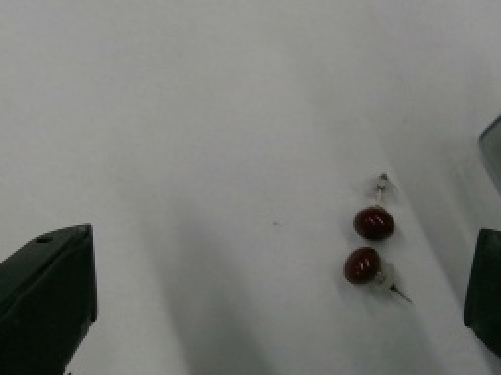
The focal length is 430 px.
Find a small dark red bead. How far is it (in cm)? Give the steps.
Location: (373, 225)
Opposite edges: (355, 230), (391, 218)
Span in pixels = √((391 - 355)² + (230 - 218)²) = 38 px
Physical span ≈ 1.0 cm
Depth = focal length × physical span / span in pixels = 430 × 1.0 / 38 = 11.3 cm
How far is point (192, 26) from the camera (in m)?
0.150
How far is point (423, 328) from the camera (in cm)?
12.0
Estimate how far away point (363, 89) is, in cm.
13.7
